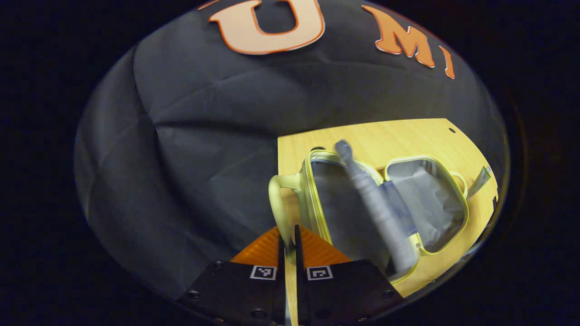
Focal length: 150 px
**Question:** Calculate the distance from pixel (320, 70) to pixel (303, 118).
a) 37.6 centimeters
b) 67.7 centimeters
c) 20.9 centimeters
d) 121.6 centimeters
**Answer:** c) 20.9 centimeters

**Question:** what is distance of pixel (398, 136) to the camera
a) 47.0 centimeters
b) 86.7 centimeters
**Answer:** a) 47.0 centimeters

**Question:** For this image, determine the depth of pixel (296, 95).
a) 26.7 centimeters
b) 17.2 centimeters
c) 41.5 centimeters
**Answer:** c) 41.5 centimeters

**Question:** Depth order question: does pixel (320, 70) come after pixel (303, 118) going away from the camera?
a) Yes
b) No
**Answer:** b) No

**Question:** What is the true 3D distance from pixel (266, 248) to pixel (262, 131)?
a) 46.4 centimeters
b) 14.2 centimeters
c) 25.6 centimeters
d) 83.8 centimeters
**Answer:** a) 46.4 centimeters

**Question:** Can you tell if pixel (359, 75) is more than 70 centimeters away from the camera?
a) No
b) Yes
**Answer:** a) No

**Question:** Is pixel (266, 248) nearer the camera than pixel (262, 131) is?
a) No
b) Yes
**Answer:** b) Yes

